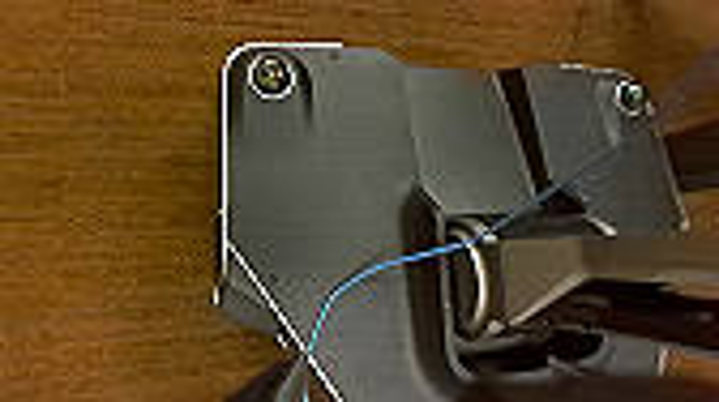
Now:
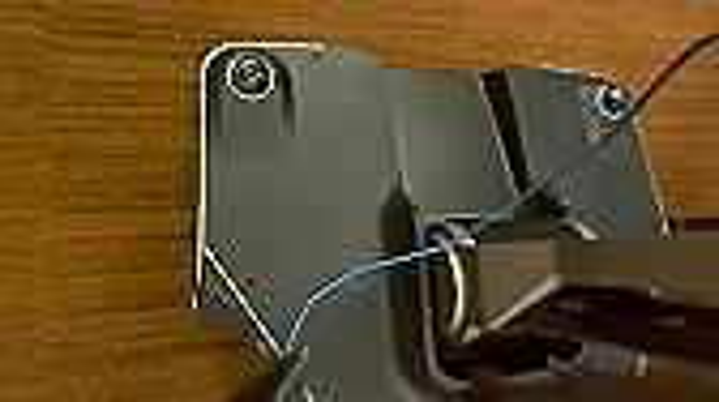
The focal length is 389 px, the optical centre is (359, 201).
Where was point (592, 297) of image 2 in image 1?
[614, 293]
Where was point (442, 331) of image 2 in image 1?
[464, 327]
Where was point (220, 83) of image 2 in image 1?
[241, 83]
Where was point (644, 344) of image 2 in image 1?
[672, 338]
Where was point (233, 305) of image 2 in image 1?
[255, 297]
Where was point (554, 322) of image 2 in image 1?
[578, 318]
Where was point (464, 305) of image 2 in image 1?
[485, 301]
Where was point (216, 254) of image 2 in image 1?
[239, 250]
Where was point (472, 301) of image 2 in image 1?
[494, 297]
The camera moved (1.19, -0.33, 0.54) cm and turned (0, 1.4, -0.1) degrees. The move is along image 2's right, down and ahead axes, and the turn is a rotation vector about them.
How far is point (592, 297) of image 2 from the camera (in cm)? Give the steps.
Match in image 1: (614, 293)
Lens distortion: small
Without the rotation = (614, 293) rotated by (0, -1.4, 0.1) degrees = (600, 292)
Parallax in x = 600 - 592 = 8 px, too small to triangulate
Depth by eye ≈ 33.2 cm
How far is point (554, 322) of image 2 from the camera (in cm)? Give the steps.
Match in image 1: (578, 318)
Lens distortion: small
Without the rotation = (578, 318) rotated by (0, -1.4, 0.1) degrees = (565, 317)
Parallax in x = 565 - 554 = 11 px
Pixels from centre = 565 - 359 = 206 px
Depth = (focal length · move right - pixels from centre · move ahead) / parallax = (389 · 1.19 - 206 · 0.54) / 11 = (462.91 - 111.24) / 11 = 351.67 / 11 = 32.0 cm
